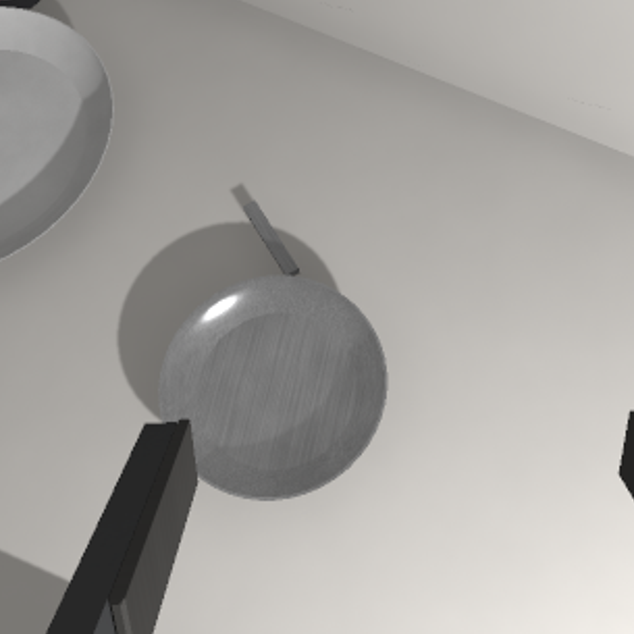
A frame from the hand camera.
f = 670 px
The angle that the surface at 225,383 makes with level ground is 0 deg.
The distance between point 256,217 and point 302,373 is 11 cm.
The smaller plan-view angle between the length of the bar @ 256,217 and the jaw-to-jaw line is 60 deg.
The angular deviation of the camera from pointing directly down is 21 deg.
